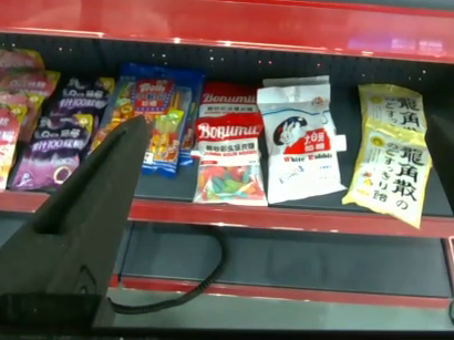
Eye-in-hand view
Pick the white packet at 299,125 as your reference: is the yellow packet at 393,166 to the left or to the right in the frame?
right
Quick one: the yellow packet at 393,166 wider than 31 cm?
No
